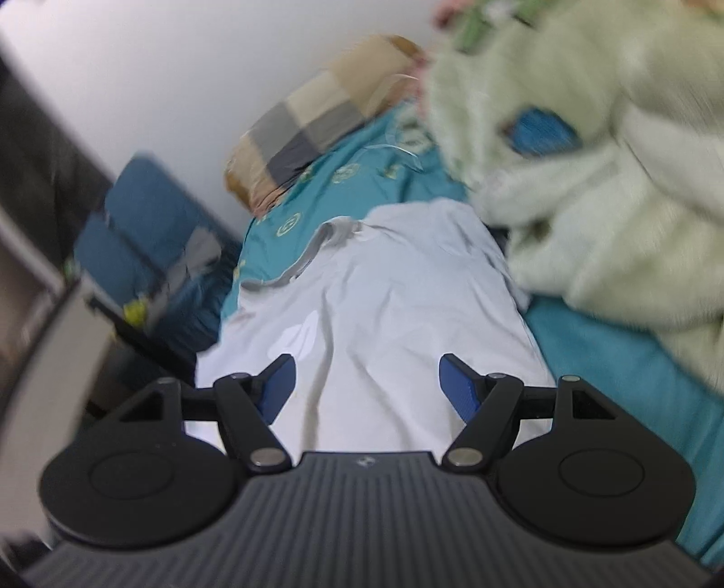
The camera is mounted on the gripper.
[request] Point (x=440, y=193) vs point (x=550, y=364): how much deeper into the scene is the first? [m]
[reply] Point (x=440, y=193) is farther by 0.274 m.
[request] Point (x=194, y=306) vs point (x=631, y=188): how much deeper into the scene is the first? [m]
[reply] Point (x=194, y=306) is farther by 0.895 m.
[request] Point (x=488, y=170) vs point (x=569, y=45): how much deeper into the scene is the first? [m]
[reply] Point (x=488, y=170) is farther by 0.097 m.
